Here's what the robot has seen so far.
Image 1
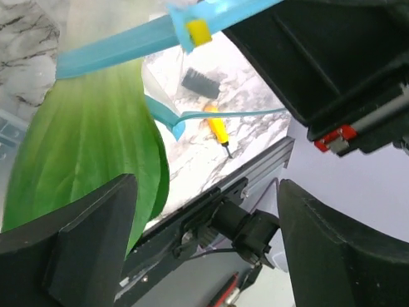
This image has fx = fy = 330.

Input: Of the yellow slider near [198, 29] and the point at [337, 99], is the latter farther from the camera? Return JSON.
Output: {"result": true}
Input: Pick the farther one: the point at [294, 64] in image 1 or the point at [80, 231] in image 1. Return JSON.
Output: {"result": "point at [294, 64] in image 1"}
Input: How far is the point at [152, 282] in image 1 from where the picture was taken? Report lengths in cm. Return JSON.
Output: {"result_cm": 56.3}
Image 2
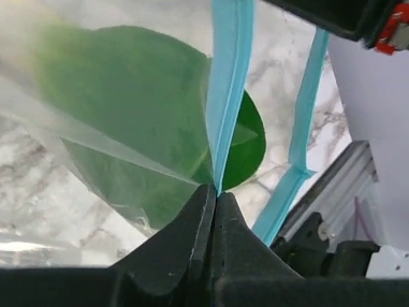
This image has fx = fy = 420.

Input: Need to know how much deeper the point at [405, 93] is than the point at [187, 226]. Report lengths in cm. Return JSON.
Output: {"result_cm": 57.7}
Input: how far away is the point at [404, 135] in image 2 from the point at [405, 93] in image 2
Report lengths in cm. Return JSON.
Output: {"result_cm": 8.3}
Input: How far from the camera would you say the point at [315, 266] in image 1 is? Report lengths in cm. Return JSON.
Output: {"result_cm": 8.8}
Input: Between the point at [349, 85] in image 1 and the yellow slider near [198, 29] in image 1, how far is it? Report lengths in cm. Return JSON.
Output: {"result_cm": 7.7}
